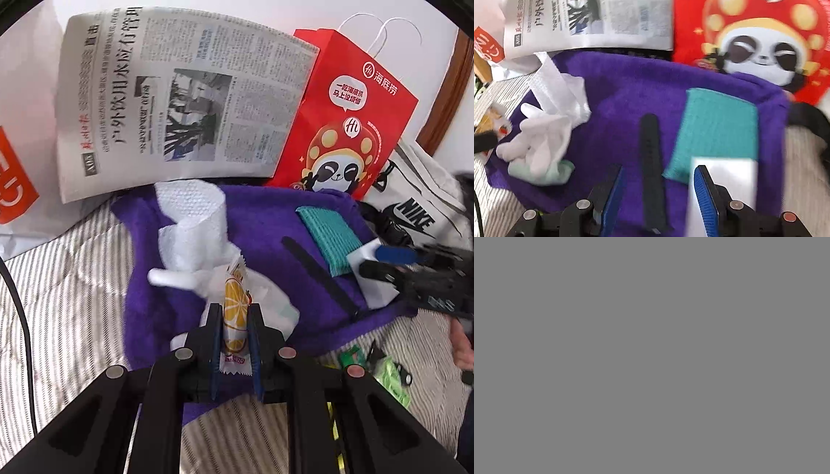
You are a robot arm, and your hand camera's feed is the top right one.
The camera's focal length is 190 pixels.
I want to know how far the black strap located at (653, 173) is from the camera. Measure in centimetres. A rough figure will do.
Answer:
18 cm
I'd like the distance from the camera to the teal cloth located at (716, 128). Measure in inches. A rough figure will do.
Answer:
8 in
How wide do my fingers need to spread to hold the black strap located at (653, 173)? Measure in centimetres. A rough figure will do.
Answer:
2 cm
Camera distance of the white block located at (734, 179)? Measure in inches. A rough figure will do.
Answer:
5 in
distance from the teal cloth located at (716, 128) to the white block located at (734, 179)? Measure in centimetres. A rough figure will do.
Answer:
7 cm
